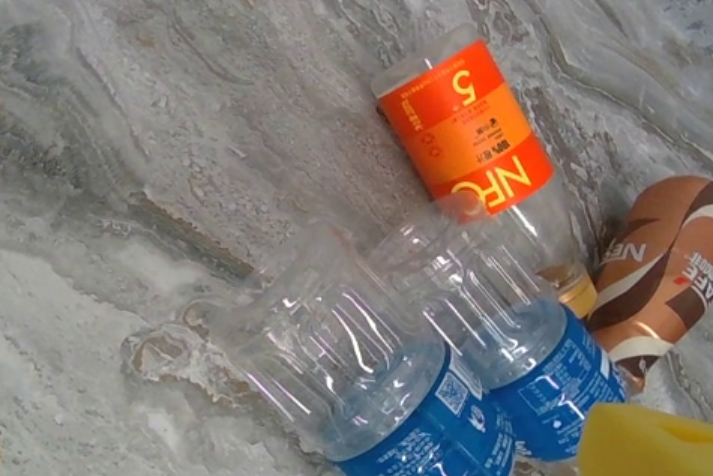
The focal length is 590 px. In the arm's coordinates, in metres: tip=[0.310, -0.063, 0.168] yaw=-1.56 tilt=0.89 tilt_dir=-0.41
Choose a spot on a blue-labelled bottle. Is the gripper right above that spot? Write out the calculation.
Blue-labelled bottle: pixel (421, 425)
Where the gripper would land: (104, 428)
Offset right in the image ≈ 0.102 m
Offset up in the image ≈ 0.002 m
Image right, in the arm's axes = (cos(yaw), sin(yaw)) = (cos(-1.56), sin(-1.56)) = (0.011, -1.000)
Image up, in the arm's axes = (-sin(yaw), cos(yaw)) = (1.000, 0.011)
Move = offset right * image right + offset up * image up = 0.102 * (0.011, -1.000) + 0.002 * (1.000, 0.011) = (0.003, -0.102) m
Target = tip + move = (0.310, -0.063) + (0.003, -0.102) = (0.313, -0.165) m
Distance to move = sqrt(0.003^2 + (-0.102)^2) = 0.102 m
Lined up (within 0.02 m)? 0.102 >= 0.02, so no
